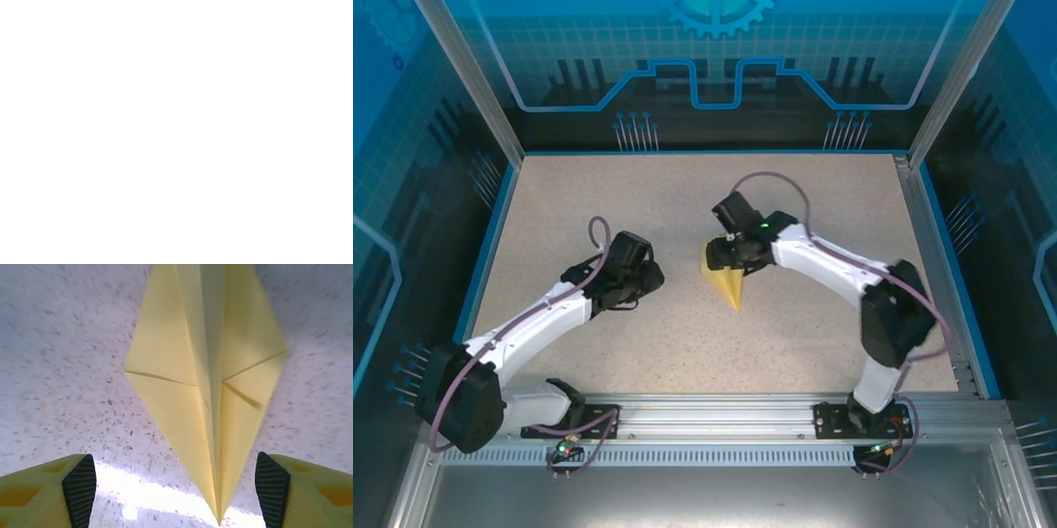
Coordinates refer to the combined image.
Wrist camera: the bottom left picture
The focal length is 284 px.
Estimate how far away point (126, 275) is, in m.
0.221
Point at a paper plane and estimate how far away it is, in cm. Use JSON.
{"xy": [207, 383], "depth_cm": 18.1}
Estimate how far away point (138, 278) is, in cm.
21.9
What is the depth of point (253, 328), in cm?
18.9
